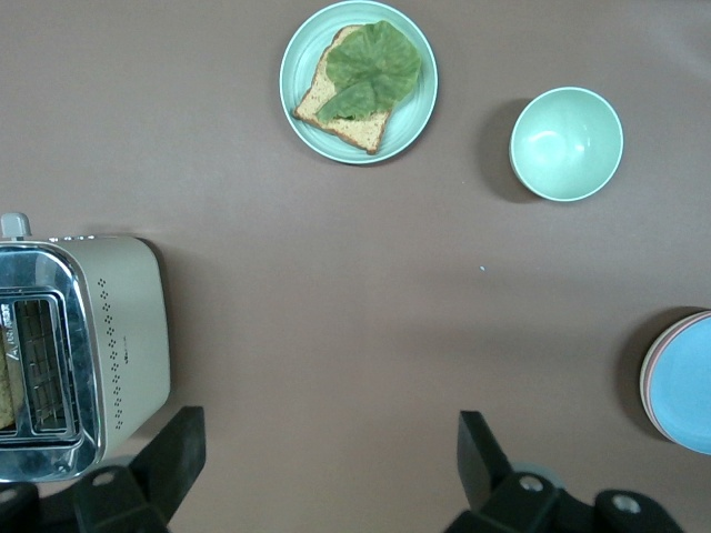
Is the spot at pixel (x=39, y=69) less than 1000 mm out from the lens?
yes
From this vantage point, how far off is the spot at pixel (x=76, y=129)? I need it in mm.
571 mm
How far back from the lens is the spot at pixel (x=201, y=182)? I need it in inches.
22.8 in
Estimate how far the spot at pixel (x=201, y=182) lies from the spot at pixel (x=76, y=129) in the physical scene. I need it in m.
0.181 m
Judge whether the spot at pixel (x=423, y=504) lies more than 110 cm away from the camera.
no
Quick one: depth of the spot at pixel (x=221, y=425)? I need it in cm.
61.7 cm
